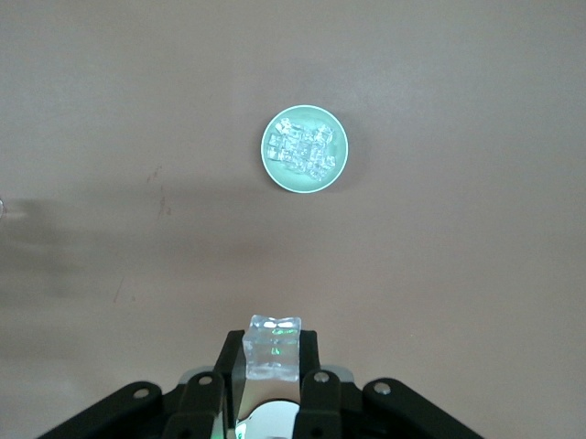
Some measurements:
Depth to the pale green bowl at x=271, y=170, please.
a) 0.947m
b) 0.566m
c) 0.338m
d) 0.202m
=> b
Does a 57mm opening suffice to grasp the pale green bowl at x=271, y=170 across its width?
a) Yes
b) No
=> b
